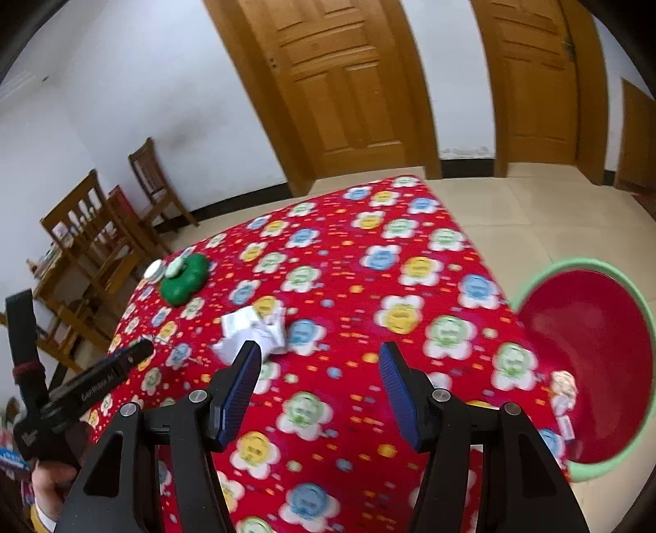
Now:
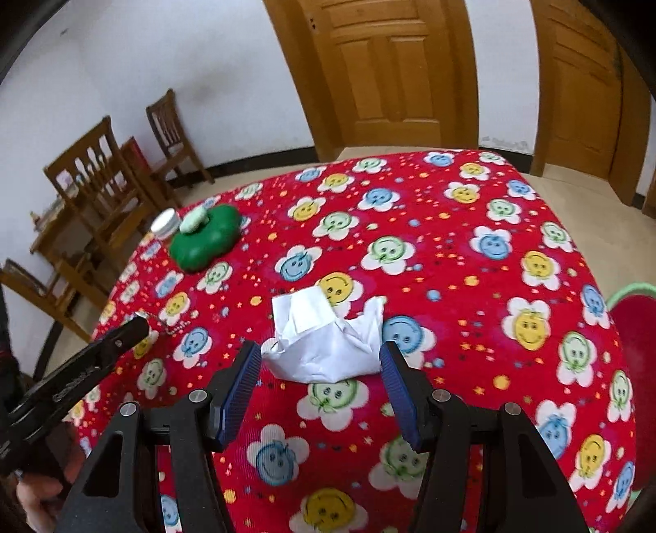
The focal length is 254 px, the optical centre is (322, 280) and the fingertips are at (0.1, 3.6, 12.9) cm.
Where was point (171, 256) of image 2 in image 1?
[161, 296]
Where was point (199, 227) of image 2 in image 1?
[179, 273]
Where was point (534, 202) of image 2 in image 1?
[433, 214]
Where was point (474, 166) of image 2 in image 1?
[384, 194]
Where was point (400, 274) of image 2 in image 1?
[307, 292]
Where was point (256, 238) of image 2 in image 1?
[219, 278]
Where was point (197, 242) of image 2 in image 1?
[178, 283]
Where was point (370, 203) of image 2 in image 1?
[295, 242]
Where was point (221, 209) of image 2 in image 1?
[195, 258]
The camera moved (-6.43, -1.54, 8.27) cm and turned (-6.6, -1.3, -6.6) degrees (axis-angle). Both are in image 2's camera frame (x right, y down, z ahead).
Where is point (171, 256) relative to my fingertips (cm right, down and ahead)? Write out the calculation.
Match in image 1: (161, 296)
Lens distortion: too large to triangulate
Depth ≈ 25.5 cm
Right of the camera ≈ -17.3 cm
Down from the camera ≈ -2.8 cm
From the fingertips = (right, down, depth) − fingertips = (-17.3, -2.8, 25.5) − (0.1, 3.6, 12.9) = (-17.4, -6.4, 12.6) cm
Between the fingers? no
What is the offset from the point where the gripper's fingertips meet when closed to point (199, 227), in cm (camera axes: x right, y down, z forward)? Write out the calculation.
Match in image 1: (179, 273)
Lens distortion: too large to triangulate
Depth ≈ 24.9 cm
Right of the camera ≈ -13.4 cm
Down from the camera ≈ -5.8 cm
From the fingertips = (right, down, depth) − fingertips = (-13.4, -5.8, 24.9) − (0.1, 3.6, 12.9) = (-13.5, -9.4, 12.0) cm
Between the fingers? no
